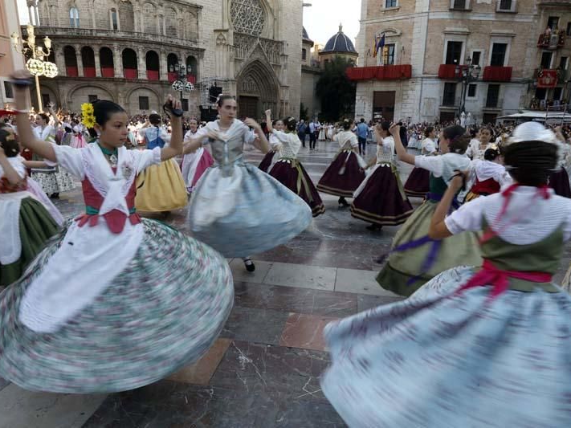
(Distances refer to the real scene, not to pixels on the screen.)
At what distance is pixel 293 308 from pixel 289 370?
979mm

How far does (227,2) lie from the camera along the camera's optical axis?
35.0m

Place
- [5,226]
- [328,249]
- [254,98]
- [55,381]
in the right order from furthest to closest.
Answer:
[254,98] → [328,249] → [5,226] → [55,381]

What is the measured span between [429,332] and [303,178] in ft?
17.4

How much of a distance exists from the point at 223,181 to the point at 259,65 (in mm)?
36891

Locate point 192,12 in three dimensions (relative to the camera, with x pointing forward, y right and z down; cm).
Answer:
(3434, -825, -1785)

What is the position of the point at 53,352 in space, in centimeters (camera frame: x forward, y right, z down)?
(205, -122, 73)

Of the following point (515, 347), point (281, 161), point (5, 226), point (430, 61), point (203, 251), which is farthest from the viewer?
point (430, 61)

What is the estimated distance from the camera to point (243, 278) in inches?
179

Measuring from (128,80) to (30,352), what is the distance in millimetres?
35467

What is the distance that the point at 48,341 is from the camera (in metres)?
2.06

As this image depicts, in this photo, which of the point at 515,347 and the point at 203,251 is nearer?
the point at 515,347

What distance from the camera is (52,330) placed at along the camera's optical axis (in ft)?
6.80

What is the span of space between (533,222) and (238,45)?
38318 millimetres

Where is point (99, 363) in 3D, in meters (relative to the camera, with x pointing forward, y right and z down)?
(2.04, -0.98, 0.79)

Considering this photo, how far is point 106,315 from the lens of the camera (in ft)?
6.91

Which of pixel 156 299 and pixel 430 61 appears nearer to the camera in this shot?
pixel 156 299

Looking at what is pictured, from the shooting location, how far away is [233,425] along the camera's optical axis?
2.36m

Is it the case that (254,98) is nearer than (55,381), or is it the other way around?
(55,381)

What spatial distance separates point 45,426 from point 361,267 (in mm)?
3616

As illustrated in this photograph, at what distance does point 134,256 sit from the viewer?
2.32 m

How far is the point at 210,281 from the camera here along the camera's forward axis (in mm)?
2496

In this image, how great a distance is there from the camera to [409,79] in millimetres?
31094
